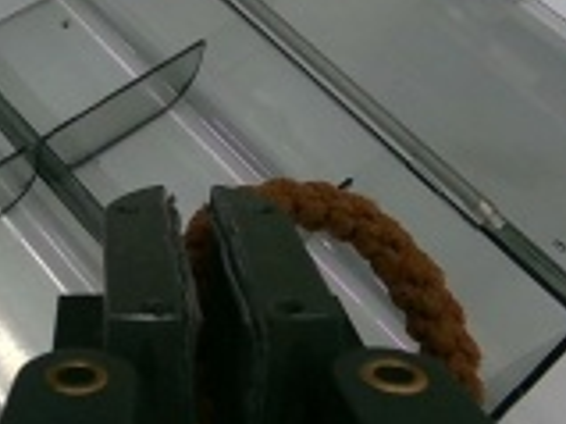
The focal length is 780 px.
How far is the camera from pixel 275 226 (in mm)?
97

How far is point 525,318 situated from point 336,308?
12.5 cm

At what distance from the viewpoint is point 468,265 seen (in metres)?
0.200

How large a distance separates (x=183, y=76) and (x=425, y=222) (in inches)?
3.18

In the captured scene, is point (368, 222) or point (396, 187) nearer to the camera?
point (368, 222)

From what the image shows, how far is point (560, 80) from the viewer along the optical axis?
0.279 metres

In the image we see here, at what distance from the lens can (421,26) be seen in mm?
279

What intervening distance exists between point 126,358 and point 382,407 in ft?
0.083

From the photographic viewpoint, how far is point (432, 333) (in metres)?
0.104

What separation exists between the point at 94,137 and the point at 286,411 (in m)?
0.149

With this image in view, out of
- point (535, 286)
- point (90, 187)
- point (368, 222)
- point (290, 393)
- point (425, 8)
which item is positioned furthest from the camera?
point (425, 8)

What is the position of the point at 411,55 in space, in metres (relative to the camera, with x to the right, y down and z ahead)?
(0.041, -0.052, 0.272)

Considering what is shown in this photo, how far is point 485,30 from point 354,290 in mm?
116

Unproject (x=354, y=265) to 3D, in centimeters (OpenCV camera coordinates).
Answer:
(1.9, 1.5, 22.5)

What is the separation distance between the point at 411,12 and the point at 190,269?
0.679ft

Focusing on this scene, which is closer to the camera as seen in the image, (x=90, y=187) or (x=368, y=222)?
(x=368, y=222)

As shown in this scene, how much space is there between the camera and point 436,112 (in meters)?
0.262

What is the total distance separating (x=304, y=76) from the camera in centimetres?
20.9

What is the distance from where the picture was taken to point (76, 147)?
208mm

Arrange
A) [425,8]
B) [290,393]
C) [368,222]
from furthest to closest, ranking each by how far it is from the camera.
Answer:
[425,8] > [368,222] > [290,393]

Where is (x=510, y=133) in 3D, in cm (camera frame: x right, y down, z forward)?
(7.0, -2.5, 26.5)

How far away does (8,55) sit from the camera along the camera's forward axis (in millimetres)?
232

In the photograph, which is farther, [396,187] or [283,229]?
[396,187]
